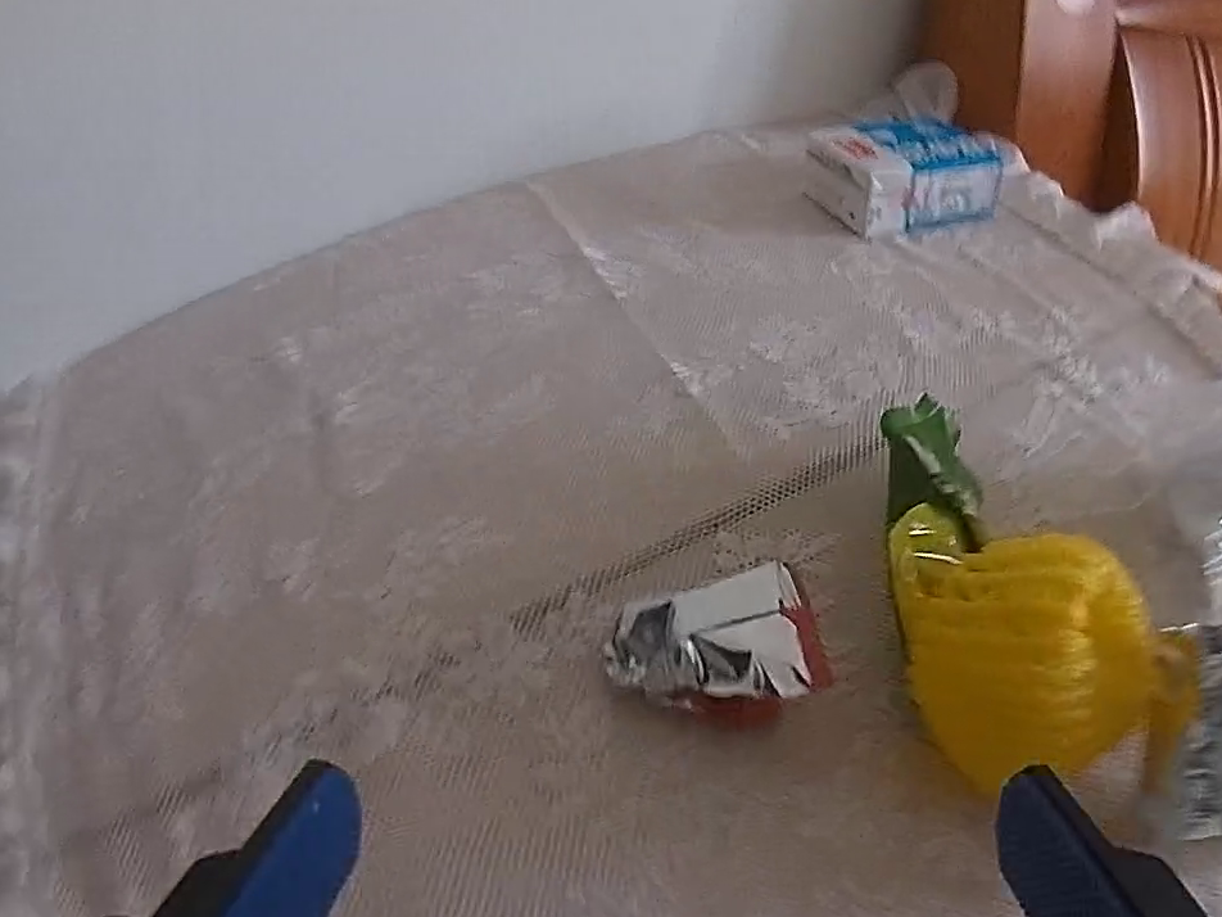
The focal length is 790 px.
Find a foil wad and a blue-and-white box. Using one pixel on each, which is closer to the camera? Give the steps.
Foil wad: pixel (729, 646), depth ≈ 21.6 cm
Blue-and-white box: pixel (879, 176), depth ≈ 37.1 cm
Depths: 21.6 < 37.1
Closer: foil wad
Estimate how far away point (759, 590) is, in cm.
22.3
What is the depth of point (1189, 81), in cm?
51.3
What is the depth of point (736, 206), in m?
0.415
